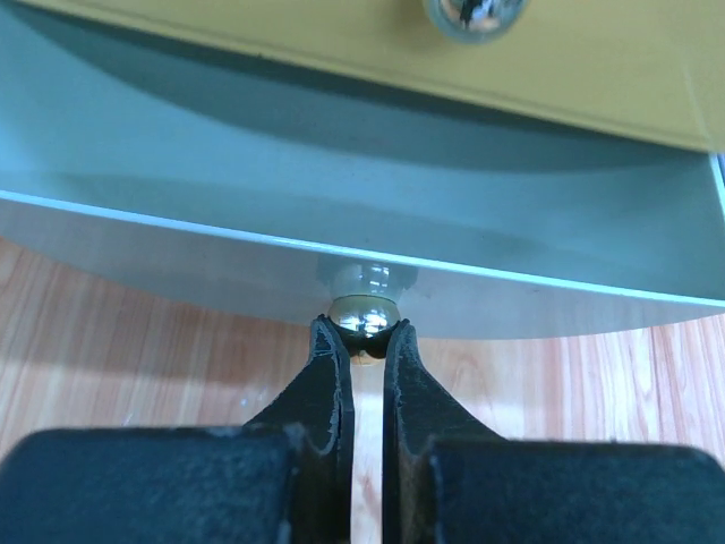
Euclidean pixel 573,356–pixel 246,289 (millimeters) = 161
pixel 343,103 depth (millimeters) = 180
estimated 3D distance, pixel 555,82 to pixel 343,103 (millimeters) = 78
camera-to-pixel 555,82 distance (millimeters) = 129
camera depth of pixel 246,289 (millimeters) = 135
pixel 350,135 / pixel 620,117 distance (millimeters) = 89
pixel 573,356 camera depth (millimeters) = 224
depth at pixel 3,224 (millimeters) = 110
